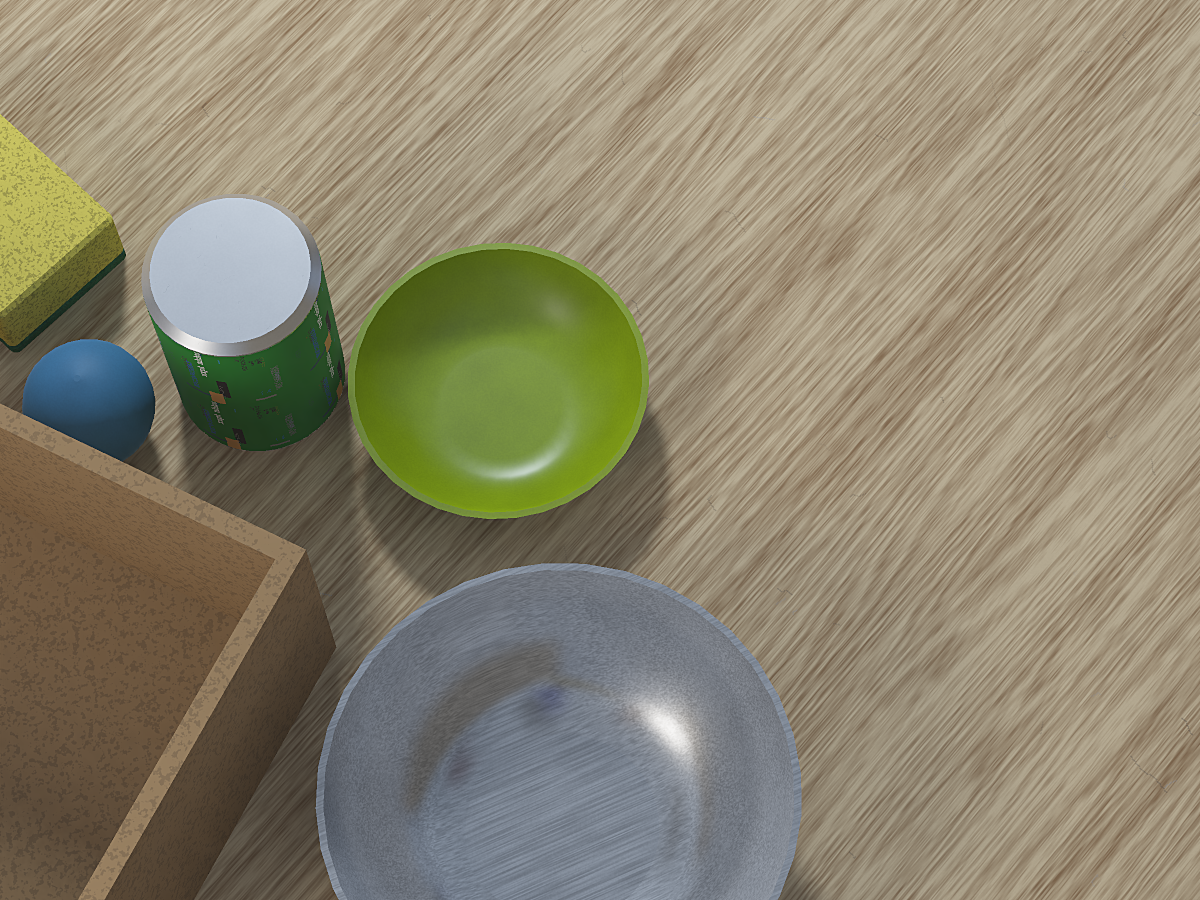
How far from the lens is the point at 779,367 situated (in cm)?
128.1

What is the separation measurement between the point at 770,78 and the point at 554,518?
239 millimetres

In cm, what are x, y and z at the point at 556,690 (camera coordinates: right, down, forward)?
(-1.8, 10.1, 121.5)

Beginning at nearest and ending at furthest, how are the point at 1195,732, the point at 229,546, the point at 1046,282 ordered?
the point at 229,546 → the point at 1195,732 → the point at 1046,282

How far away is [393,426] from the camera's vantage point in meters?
1.26

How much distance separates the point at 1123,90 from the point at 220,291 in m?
0.44

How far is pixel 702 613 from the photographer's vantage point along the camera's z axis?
1175 millimetres

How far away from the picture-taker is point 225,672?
110.4 centimetres

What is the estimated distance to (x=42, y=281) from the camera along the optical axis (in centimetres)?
126.0

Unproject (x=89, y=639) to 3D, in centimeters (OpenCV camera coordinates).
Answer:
(-21.8, 8.1, 123.4)

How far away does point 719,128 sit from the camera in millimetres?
1327

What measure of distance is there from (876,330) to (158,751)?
0.36 m

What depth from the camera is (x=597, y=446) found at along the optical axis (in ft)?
4.11

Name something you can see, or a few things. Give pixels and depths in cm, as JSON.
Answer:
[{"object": "ball", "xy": [92, 396], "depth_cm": 122.0}]

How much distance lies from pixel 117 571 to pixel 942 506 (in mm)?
358

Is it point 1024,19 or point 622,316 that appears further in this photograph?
point 1024,19

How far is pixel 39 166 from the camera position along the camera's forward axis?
1280 millimetres

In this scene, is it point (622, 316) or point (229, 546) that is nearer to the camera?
point (229, 546)
